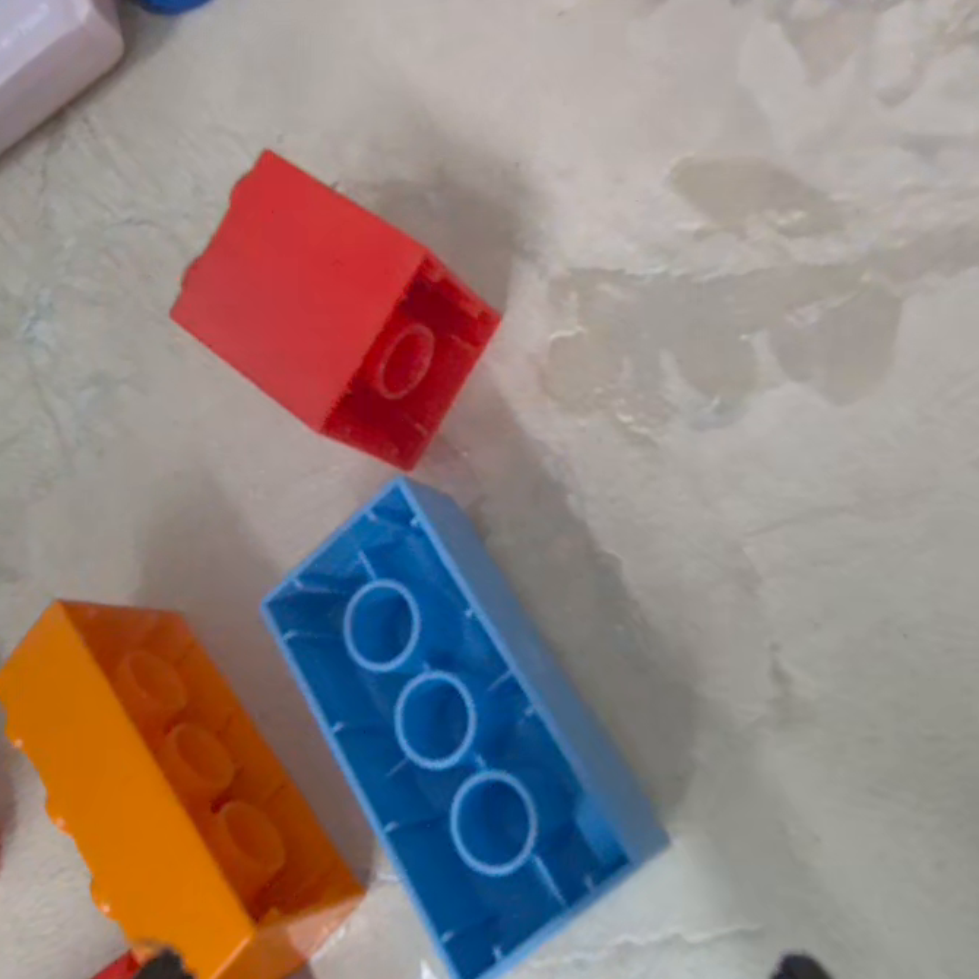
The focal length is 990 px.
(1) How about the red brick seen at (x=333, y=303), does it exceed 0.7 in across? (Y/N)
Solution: Y
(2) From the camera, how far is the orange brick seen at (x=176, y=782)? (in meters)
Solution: Maybe 0.158 m.
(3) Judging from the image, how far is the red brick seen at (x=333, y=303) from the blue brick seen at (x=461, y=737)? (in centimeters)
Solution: My estimate is 6.7 cm.
